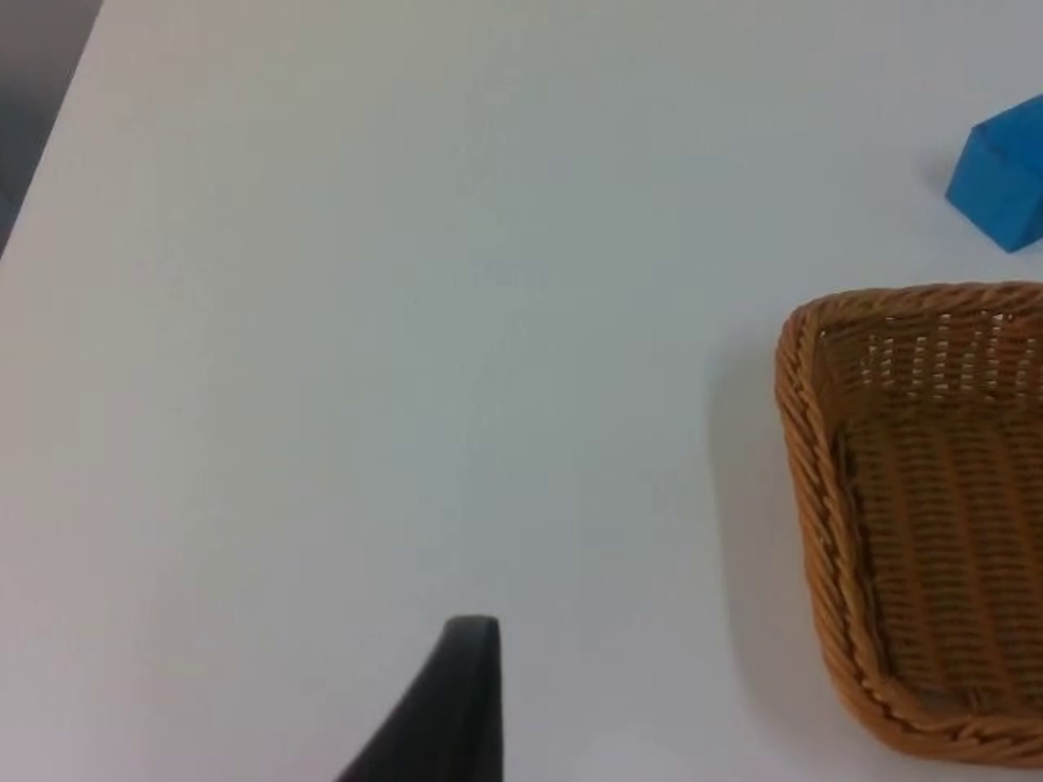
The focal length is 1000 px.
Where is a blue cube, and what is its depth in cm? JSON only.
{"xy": [998, 180], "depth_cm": 49.9}
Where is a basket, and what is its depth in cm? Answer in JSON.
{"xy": [910, 386], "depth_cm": 44.4}
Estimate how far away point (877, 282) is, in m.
0.508
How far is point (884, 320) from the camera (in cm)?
42.3
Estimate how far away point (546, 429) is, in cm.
46.6
